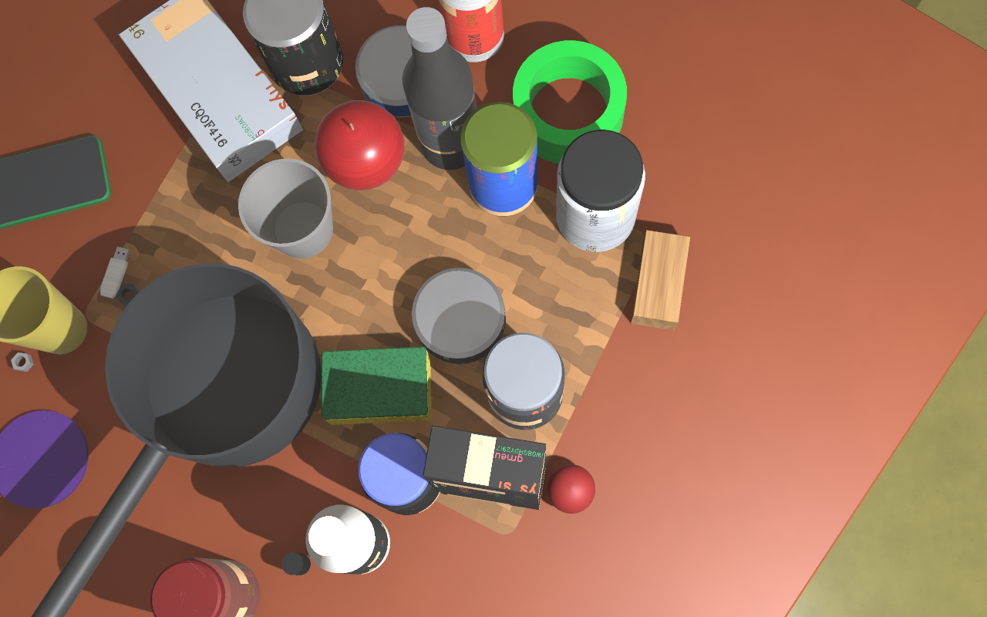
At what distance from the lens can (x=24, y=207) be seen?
1.072 meters

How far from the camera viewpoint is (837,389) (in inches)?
39.42

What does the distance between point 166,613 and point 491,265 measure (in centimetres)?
42.0

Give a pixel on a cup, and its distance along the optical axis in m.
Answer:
(31, 311), 1.028 m

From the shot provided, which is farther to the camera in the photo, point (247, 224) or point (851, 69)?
point (851, 69)

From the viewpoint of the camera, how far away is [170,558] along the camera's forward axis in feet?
3.254

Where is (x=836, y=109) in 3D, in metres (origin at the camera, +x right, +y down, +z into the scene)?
(0.332, -0.193, 1.067)

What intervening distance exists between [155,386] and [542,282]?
37.5cm

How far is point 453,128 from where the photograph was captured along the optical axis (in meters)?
0.978

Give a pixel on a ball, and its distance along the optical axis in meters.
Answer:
(570,489), 0.948 meters

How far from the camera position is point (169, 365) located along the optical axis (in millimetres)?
1031

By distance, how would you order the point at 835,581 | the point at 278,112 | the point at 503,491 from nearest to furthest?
the point at 503,491, the point at 278,112, the point at 835,581

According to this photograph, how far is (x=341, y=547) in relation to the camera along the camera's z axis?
2.750 ft

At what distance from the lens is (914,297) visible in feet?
3.342

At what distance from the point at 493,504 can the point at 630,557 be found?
12.9 centimetres

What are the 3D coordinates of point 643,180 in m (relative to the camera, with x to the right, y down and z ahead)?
(0.129, -0.109, 0.944)

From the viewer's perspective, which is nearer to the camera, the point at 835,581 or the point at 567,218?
the point at 567,218

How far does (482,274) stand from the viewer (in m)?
1.010
